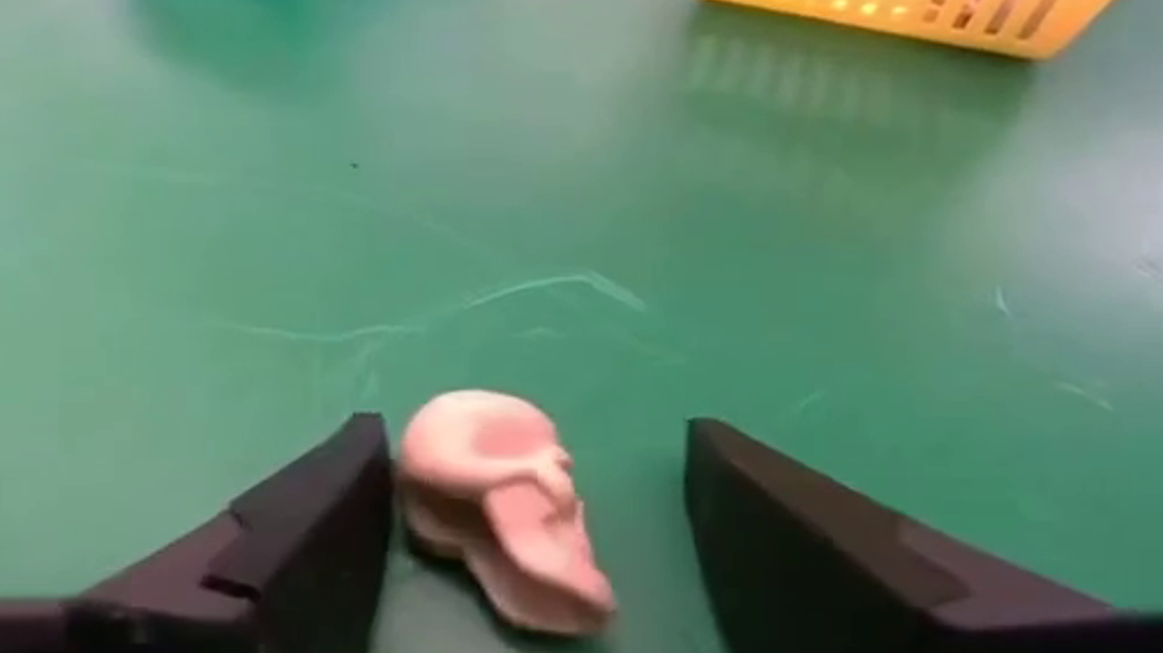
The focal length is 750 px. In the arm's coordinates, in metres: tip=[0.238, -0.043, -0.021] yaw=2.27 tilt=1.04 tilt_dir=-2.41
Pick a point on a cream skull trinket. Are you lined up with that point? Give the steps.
Cream skull trinket: at (501, 508)
Going straight down, the gripper lands at: (544, 450)
Offset right in the image ≈ -0.006 m
Offset up in the image ≈ -0.015 m
Image right, in the arm's axes = (cos(yaw), sin(yaw)) = (cos(2.27), sin(2.27)) = (-0.644, 0.765)
Image up, in the arm's axes = (-sin(yaw), cos(yaw)) = (-0.765, -0.644)
Move = offset right · image right + offset up · image up = -0.006 · (-0.644, 0.765) + (-0.015) · (-0.765, -0.644) = (0.015, 0.005) m
New position = tip + move = (0.238, -0.043) + (0.015, 0.005) = (0.253, -0.038) m
Distance to move = √(0.015² + 0.005²) = 0.016 m
Lined up (within 0.02 m)? 0.016 < 0.02, so yes
